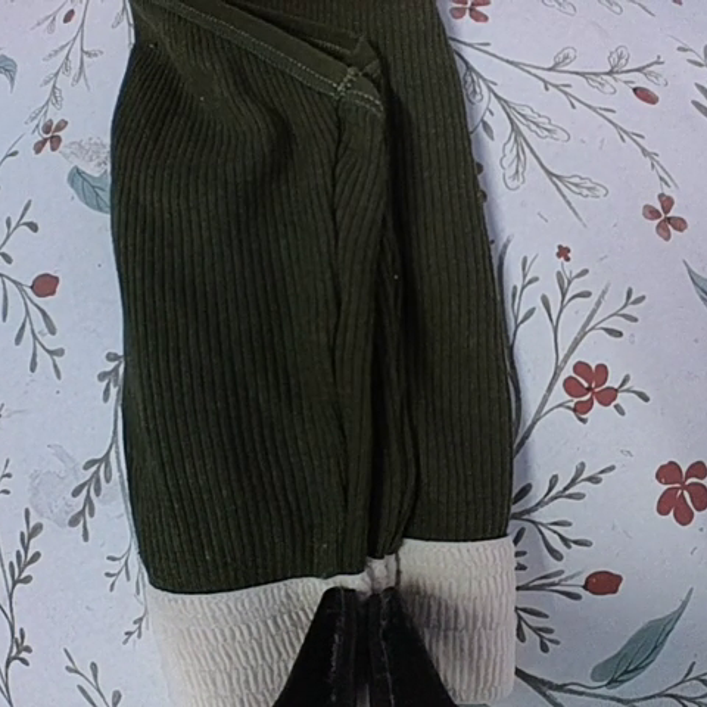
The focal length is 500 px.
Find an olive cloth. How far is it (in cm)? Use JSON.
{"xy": [318, 401], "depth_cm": 9.9}
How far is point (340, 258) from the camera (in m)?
0.10
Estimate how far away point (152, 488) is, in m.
0.10
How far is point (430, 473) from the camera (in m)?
0.10
